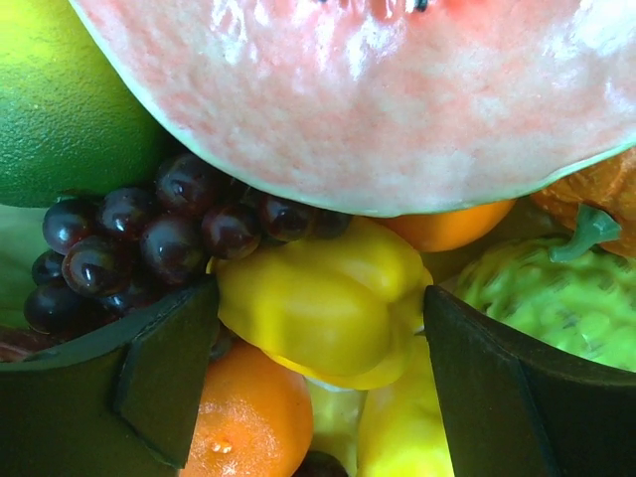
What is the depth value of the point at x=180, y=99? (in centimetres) Approx. 8.6 centimetres
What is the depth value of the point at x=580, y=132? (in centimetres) Approx. 7.6 centimetres
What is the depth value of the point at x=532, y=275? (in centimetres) Approx. 13.7 centimetres
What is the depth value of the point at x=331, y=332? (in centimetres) Approx. 12.3 centimetres
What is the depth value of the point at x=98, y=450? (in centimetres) Approx. 7.2 centimetres
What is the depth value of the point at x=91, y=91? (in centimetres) Approx. 10.8 centimetres
